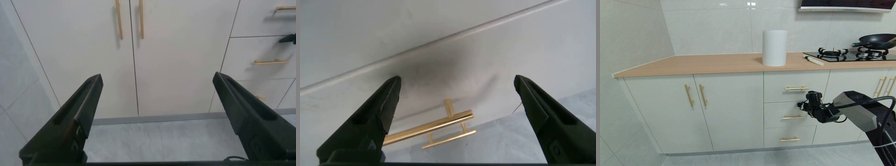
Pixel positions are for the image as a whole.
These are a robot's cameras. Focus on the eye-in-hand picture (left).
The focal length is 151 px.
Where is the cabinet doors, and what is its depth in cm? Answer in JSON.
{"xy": [129, 55], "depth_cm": 64.5}
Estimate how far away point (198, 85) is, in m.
0.78
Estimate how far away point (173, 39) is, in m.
0.62
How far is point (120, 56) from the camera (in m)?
0.64
